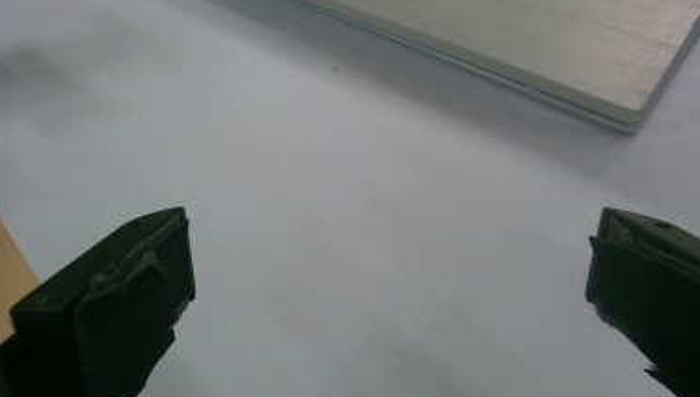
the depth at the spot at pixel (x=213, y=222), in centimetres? Close to 21.4 centimetres.
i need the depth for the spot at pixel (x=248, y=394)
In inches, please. It's about 6.4 inches away.
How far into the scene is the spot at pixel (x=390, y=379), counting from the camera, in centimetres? Its depth is about 15.9 centimetres.
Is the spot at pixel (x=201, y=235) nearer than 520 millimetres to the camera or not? yes
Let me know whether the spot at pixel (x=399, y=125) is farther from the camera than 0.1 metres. yes
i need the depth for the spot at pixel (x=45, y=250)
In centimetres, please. It's 21.6 centimetres away.
